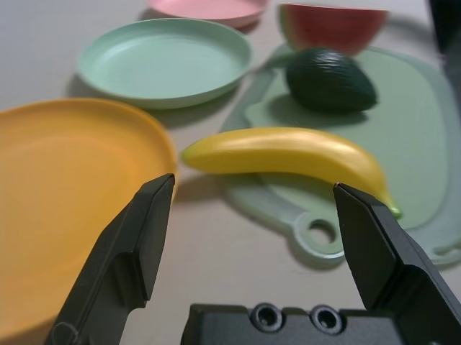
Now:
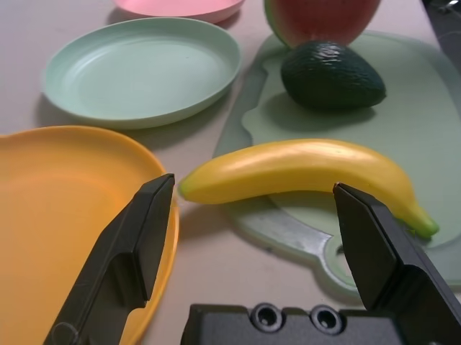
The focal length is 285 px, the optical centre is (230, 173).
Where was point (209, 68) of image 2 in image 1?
[223, 66]
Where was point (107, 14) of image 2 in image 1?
[140, 11]
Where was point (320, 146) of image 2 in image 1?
[306, 134]
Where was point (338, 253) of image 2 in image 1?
[312, 227]
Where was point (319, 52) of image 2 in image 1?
[319, 57]
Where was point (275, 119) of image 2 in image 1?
[276, 114]
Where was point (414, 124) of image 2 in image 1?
[401, 130]
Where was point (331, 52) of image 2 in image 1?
[330, 58]
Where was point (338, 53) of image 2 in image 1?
[336, 59]
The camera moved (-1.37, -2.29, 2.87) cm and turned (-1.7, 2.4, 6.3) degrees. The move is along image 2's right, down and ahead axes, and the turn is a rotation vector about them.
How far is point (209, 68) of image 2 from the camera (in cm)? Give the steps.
Same point in image 1: (223, 66)
Lens distortion: small
Without the rotation = (223, 66) rotated by (1.7, -2.4, -6.3) degrees = (199, 58)
Parallax in x = 199 - 209 = -10 px
Pixels from centre = 199 - 230 = -31 px
Depth = (focal length * move right - pixels from centre * move ahead) / parallax = (285 * (-1.37) - (-31) * 2.87) / (-10) = (-390.45 - (-88.97)) / (-10) = -301.48 / (-10) = 30.1 cm
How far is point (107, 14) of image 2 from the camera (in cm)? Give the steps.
Same point in image 1: (140, 11)
Lens distortion: small
Without the rotation = (140, 11) rotated by (1.7, -2.4, -6.3) degrees = (107, 9)
Parallax in y = 9 - 14 = -5 px, too small to triangulate
Estimated depth ≈ 40.8 cm
